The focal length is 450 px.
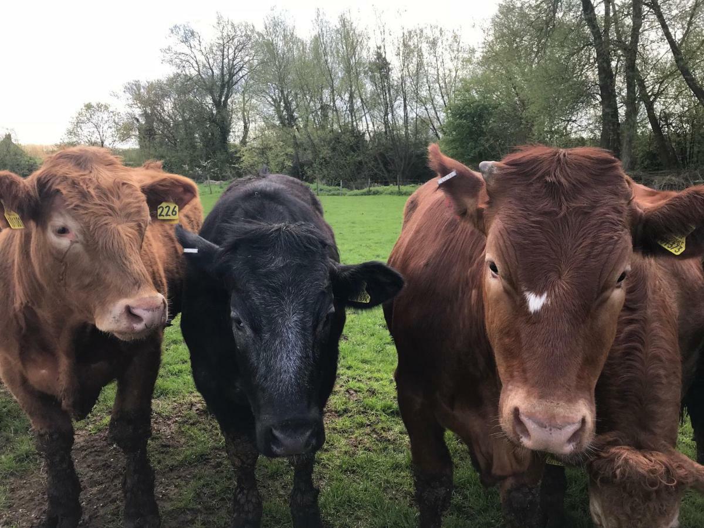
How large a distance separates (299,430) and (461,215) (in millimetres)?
1441

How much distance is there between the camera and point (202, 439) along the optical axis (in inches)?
169

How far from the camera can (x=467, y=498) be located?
358 cm

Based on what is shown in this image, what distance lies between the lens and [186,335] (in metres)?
3.34

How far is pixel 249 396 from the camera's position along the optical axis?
2.73 m

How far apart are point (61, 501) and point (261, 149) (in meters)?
40.3

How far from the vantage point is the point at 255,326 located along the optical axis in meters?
2.52

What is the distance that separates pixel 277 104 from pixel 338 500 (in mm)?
42257

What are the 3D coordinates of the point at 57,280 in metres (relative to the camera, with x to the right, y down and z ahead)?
(-1.83, 0.10, 2.76)

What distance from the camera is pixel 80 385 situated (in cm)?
312

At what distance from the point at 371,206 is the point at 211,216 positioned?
21.9 m

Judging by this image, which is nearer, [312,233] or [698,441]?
[312,233]

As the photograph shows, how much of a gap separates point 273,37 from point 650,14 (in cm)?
3213

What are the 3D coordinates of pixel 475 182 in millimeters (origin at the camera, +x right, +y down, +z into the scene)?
(638, -423, 2303)

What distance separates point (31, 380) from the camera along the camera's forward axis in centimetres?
312

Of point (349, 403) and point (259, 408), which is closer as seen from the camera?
point (259, 408)

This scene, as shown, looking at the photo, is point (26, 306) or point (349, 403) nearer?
point (26, 306)

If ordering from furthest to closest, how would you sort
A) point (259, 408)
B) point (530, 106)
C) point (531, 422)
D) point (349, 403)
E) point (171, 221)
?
1. point (530, 106)
2. point (349, 403)
3. point (171, 221)
4. point (259, 408)
5. point (531, 422)

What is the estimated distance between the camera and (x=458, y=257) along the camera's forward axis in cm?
279

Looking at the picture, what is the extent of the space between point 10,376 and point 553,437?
3.50 metres

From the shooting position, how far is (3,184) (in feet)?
8.40

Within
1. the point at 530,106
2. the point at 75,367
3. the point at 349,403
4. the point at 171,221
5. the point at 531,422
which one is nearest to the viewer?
the point at 531,422

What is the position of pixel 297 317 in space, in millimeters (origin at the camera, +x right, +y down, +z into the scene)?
(-302, 298, 2477)
